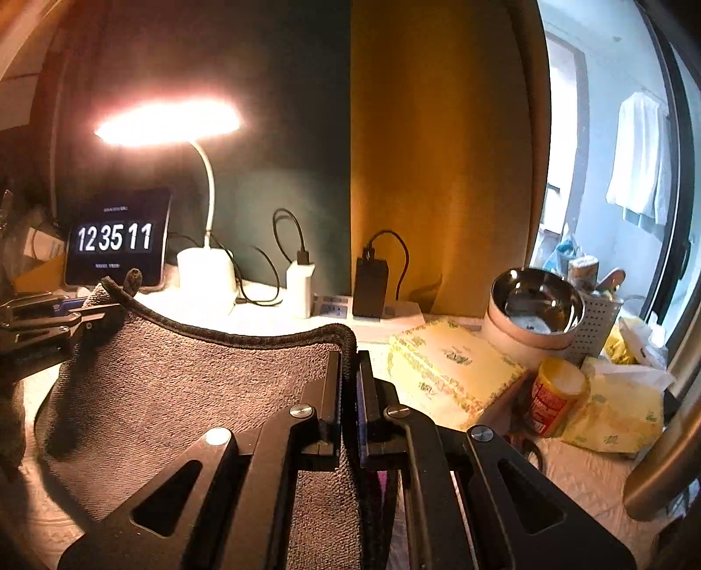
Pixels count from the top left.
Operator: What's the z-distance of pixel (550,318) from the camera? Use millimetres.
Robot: 244
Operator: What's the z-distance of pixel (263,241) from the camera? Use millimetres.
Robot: 383
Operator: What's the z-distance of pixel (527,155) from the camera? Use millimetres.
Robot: 254
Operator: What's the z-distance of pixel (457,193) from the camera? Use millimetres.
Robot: 292
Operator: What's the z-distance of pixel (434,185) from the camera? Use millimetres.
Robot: 307
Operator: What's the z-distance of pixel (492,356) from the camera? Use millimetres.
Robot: 232
